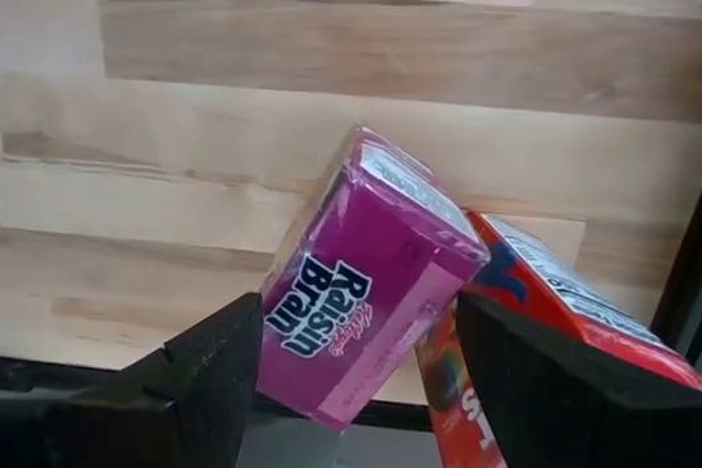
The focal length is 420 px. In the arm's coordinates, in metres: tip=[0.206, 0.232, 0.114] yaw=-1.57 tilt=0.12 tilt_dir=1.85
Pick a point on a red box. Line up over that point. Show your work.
Red box: at (527, 279)
Spot straight below the gripper: (361, 299)
Gap right in the image ~ 0.058 m
Gap up in the image ~ -0.012 m (measured parallel to the ground, though from here the point appears above the landing spot)
Image right, in the arm's axes = (cos(yaw), sin(yaw)) = (cos(-1.57), sin(-1.57)) = (0.001, -1.000)
Image up, in the arm's axes = (-sin(yaw), cos(yaw)) = (1.000, 0.001)
Move = gap right * image right + gap up * image up = 0.058 * (0.001, -1.000) + (-0.012) * (1.000, 0.001) = (-0.012, -0.058) m
Goal = tip + move = (0.206, 0.232) + (-0.012, -0.058) = (0.194, 0.174) m
Length of the move = sqrt((-0.012)**2 + (-0.058)**2) = 0.059 m
Lined up before moving (within 0.02 m)? 0.059 >= 0.02, so no
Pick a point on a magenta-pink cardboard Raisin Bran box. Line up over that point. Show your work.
Magenta-pink cardboard Raisin Bran box: at (382, 250)
Spot straight below the gripper: (361, 299)
Gap right in the image ~ 0.005 m
Gap up in the image ~ 0.014 m
Image right, in the arm's axes = (cos(yaw), sin(yaw)) = (cos(-1.57), sin(-1.57)) = (0.001, -1.000)
Image up, in the arm's axes = (-sin(yaw), cos(yaw)) = (1.000, 0.001)
Move = gap right * image right + gap up * image up = 0.005 * (0.001, -1.000) + 0.014 * (1.000, 0.001) = (0.014, -0.005) m
Goal = tip + move = (0.206, 0.232) + (0.014, -0.005) = (0.220, 0.227) m
Length of the move = sqrt(0.014**2 + (-0.005)**2) = 0.015 m
Lined up before moving (within 0.02 m)? 0.015 < 0.02, so yes
